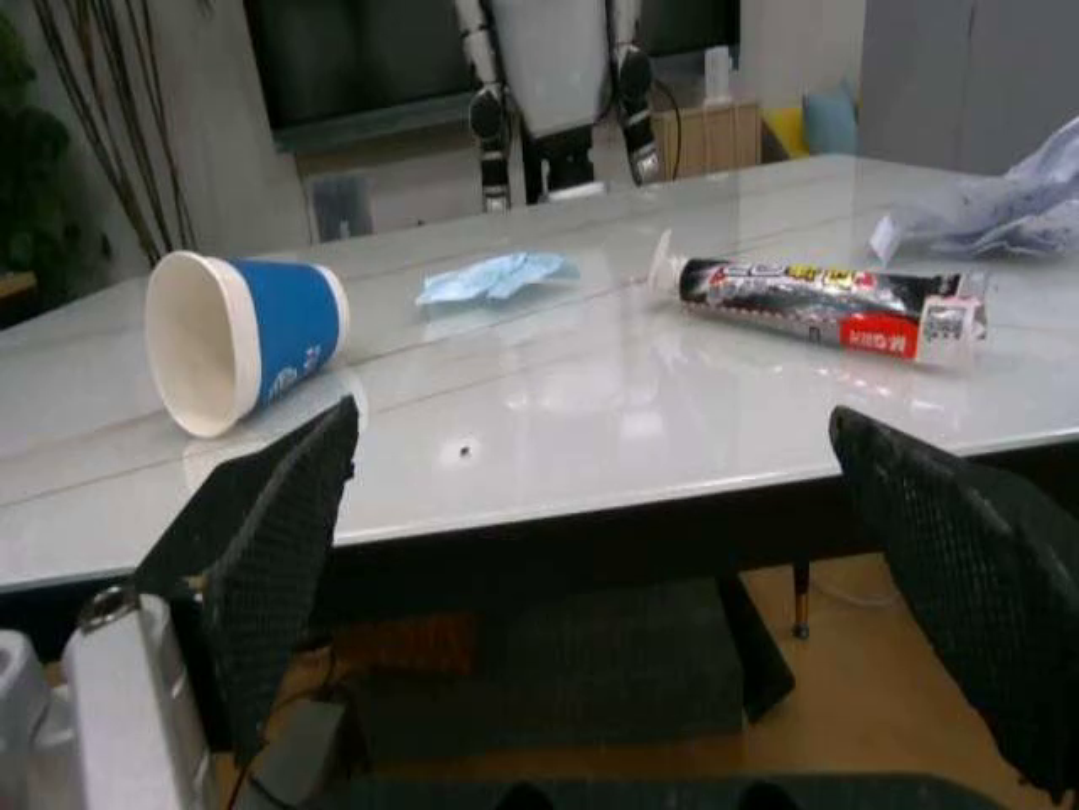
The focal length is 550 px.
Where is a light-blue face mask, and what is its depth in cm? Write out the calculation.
Pixel: (496, 277)
Opposite edges: (416, 302), (567, 258)
Size in the image = √((567 - 416)² + (302 - 258)²) = 157 px
True size ≈ 13.7 cm
Depth = focal length · true size / size in the image = 550 · 13.7 / 157 = 48.0 cm
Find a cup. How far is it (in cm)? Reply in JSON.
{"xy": [238, 328], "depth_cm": 33.1}
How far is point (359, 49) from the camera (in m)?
2.209
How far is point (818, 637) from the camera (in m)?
1.190
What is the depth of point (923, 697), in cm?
104.7
